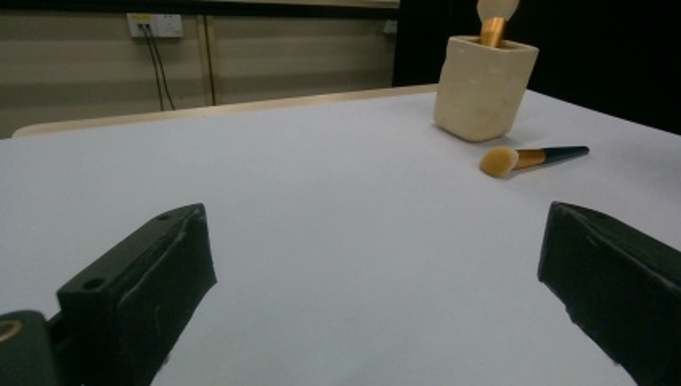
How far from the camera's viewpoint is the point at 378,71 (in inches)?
73.21

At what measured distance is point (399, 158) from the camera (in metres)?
0.373

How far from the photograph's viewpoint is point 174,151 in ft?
1.131

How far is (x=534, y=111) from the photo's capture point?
55.4 centimetres

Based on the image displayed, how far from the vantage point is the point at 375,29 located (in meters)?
1.728

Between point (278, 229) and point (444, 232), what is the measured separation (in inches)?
4.98

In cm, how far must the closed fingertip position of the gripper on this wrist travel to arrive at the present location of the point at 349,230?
15.0

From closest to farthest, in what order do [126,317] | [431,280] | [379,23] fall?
[126,317]
[431,280]
[379,23]

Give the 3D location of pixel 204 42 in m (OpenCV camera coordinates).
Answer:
(-0.538, -0.595, 1.369)

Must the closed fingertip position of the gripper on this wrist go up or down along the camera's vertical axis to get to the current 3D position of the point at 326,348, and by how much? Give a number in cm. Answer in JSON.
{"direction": "down", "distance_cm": 7.2}

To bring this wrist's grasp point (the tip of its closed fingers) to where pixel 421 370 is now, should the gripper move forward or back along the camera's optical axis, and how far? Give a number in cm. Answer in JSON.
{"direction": "forward", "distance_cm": 6.0}

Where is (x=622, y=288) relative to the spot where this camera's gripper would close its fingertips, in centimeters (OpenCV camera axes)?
(4.6, 1.1, -4.6)

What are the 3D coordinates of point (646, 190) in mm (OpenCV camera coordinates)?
(316, -3, 357)

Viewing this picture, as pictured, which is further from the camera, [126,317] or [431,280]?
[431,280]

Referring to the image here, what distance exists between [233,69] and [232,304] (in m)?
1.478

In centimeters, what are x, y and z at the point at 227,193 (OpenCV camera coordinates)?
(-9.5, 0.0, 29.1)

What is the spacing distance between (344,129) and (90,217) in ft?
0.904

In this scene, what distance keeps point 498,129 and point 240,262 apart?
346 mm

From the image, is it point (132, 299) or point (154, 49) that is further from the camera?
point (154, 49)

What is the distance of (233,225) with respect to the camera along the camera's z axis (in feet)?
0.841

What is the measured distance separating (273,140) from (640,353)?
14.11 inches

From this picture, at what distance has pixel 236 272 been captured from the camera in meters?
0.218

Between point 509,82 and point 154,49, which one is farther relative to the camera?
point 154,49

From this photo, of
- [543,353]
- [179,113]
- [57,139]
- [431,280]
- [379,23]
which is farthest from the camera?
[379,23]

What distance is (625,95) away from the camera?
29.96 inches

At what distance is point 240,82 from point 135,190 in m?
1.372

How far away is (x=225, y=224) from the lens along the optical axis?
10.11 inches
